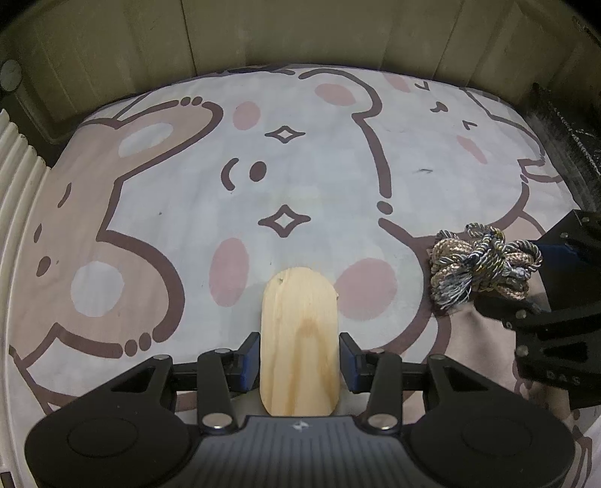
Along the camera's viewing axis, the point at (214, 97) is 26.5 cm out.
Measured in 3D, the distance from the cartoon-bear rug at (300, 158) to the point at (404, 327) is 16.3 cm.
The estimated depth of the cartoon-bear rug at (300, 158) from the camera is 23.2 cm.
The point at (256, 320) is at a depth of 17.8 cm.
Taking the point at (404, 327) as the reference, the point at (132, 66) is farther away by 6.3 cm.
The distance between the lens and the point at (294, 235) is 20.2 cm.
